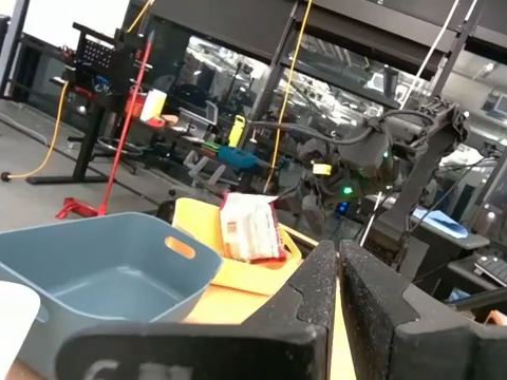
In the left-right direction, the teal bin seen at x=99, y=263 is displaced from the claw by 264 mm left.
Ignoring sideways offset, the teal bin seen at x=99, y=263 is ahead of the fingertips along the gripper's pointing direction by 269 mm.
